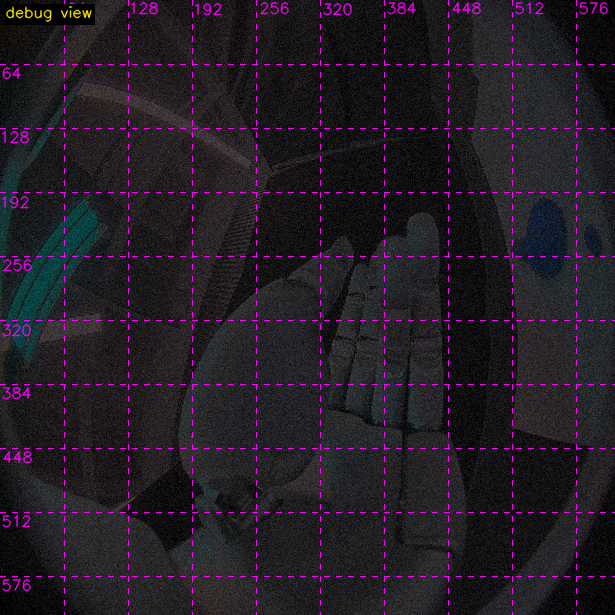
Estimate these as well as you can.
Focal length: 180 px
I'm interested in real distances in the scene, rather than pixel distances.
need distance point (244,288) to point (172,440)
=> Roughly 1.36 metres.
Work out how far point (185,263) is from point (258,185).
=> Roughly 0.94 metres.
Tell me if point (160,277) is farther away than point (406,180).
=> Yes.
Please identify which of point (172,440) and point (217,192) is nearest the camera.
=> Point (172,440).
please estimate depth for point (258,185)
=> Roughly 1.33 metres.
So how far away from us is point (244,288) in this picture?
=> Roughly 1.06 metres.
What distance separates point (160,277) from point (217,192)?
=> Roughly 0.95 metres.
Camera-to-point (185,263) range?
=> Roughly 1.43 metres.
